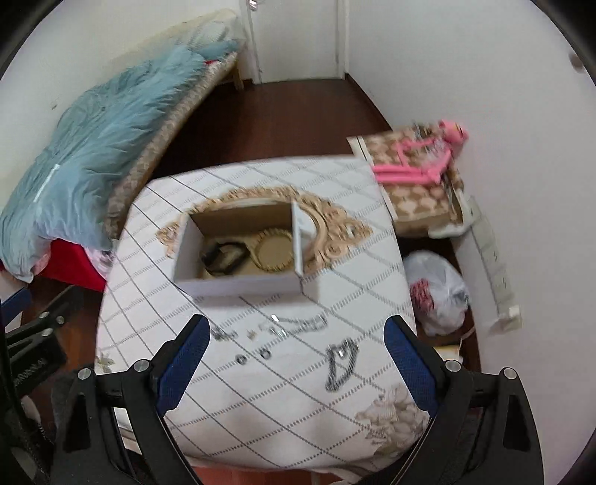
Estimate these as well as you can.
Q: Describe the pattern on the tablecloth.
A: The white tablecloth has a diamond grid of dark lines, with ornate beige and floral designs.
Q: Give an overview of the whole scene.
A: A small room with white walls and a dark reddish-brown floor has a table in the middle, holding an open box and several small metallic pieces of jewelry. A bed with a light blue cover is on the left, a white door is at the back, and a pink toy and a plastic bag are on the right. Black gripper fingers with blue pads reach in from the bottom.
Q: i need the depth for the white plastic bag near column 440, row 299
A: around 56.0 cm
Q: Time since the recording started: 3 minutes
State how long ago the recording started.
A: The recording started 3 minutes ago.
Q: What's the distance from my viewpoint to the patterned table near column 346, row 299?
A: around 32.4 cm
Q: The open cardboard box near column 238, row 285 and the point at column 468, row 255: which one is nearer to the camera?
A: the open cardboard box near column 238, row 285
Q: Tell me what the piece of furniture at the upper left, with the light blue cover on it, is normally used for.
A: Sleeping or resting
